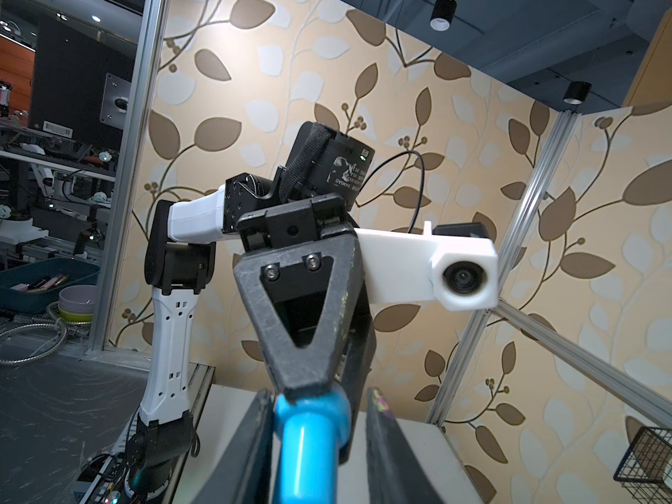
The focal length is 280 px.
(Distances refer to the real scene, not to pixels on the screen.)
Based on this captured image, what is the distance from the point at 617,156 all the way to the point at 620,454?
1.949 ft

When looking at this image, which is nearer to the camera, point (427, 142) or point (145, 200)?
point (145, 200)

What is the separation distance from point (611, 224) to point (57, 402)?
4.144ft

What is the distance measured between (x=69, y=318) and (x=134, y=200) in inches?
14.84

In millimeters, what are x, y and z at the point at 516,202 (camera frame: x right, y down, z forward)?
(538, -139, 878)

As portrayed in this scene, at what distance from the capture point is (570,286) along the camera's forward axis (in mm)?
722

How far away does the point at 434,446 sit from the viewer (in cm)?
84.8

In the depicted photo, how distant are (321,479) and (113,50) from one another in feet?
3.23

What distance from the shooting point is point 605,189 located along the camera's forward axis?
701mm

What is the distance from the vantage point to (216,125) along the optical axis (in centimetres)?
67.1

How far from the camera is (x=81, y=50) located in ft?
2.06

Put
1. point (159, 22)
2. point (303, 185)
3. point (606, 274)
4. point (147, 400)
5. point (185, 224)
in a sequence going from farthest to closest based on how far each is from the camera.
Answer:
point (606, 274)
point (159, 22)
point (147, 400)
point (185, 224)
point (303, 185)

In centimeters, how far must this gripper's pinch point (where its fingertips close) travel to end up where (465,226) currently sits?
14.4

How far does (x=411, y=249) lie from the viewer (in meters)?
0.18

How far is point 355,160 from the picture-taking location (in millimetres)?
245

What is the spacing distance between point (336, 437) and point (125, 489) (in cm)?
59.6

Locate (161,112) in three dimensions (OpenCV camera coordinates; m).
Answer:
(-0.417, -0.311, 0.642)

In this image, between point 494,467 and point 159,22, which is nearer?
point 159,22

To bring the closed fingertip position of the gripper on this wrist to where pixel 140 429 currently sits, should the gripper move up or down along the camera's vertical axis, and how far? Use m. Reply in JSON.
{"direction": "down", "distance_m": 0.216}

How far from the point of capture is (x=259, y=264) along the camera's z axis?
0.16 metres

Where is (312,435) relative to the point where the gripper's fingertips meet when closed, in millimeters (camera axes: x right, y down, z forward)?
(-2, 2, -11)

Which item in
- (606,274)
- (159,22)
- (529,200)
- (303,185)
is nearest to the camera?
(303,185)

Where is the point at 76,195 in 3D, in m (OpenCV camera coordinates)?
(-0.784, -0.159, 0.801)

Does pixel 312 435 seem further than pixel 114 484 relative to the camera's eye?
No

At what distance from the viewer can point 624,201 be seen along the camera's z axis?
0.66m

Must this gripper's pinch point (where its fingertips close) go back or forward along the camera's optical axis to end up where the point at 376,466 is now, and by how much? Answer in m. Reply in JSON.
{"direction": "back", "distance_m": 0.020}

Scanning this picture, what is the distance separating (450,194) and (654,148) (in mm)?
402
